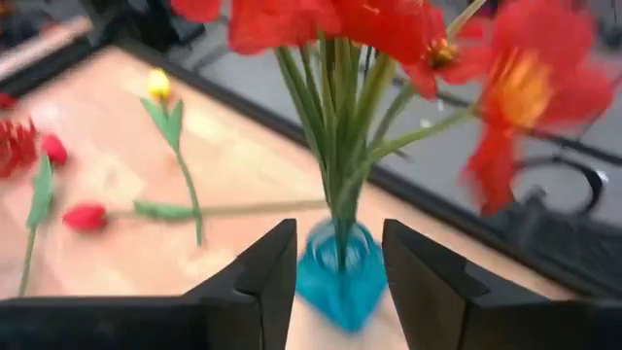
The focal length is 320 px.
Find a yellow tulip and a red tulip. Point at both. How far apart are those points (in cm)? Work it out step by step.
Yellow tulip: at (158, 86), depth ≈ 50.0 cm
Red tulip: at (85, 218), depth ≈ 36.6 cm
Difference in the image plane ≈ 19.5 cm
Depth difference = 50.0 − 36.6 = 13.4 cm
Distance = √(difference in the image plane² + depth difference²) = √(19.5² + 13.4²) = 23.7 cm
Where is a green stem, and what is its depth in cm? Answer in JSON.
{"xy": [33, 229], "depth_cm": 39.0}
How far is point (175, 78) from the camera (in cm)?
54.5
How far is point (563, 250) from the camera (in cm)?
29.2
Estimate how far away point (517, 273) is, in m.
0.305
